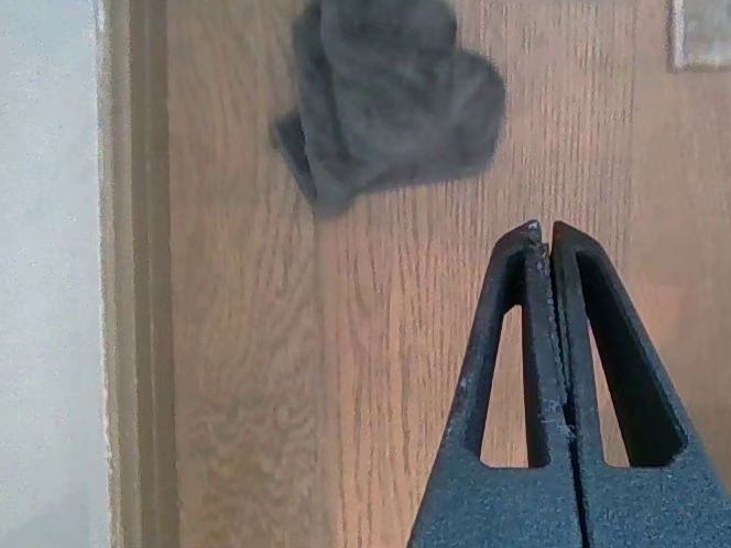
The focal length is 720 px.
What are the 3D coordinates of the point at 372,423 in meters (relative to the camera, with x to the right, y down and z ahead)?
(0.007, 0.122, 0.595)

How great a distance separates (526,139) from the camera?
0.56 m

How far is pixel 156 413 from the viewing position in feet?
1.93

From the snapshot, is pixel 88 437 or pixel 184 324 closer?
pixel 88 437

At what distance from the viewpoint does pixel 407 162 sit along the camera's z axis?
57.3cm

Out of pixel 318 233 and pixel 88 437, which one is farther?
pixel 318 233

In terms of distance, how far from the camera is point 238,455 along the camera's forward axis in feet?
2.01

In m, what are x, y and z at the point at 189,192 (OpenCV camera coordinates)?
(-0.135, -0.064, 0.598)

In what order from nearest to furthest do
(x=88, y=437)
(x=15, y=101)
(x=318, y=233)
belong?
(x=15, y=101) < (x=88, y=437) < (x=318, y=233)

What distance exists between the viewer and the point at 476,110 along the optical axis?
56.1cm

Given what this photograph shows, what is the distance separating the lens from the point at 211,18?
0.58 m

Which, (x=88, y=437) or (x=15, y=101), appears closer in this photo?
(x=15, y=101)

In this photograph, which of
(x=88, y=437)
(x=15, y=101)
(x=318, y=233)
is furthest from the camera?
(x=318, y=233)

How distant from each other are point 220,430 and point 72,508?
0.13 m

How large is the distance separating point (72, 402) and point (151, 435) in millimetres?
86

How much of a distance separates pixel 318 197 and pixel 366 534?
28.0 centimetres

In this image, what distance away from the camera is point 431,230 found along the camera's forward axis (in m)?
0.58

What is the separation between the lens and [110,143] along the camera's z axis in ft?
1.74

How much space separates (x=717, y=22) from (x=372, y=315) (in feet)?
1.17

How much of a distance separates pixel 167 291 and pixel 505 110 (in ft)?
0.99

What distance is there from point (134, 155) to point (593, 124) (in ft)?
1.13

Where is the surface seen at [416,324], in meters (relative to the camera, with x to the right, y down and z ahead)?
(0.042, 0.041, 0.584)

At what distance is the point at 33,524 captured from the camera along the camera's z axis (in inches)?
18.66
